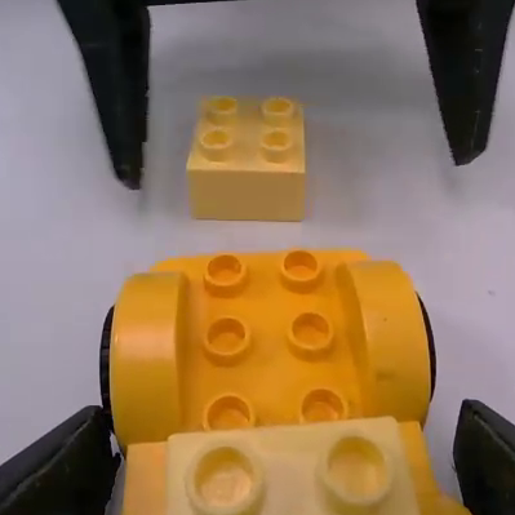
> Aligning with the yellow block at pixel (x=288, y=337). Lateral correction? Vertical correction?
Right by 1 millimeter / up by 14 millimeters.
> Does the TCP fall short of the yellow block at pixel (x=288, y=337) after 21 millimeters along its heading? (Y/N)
N.
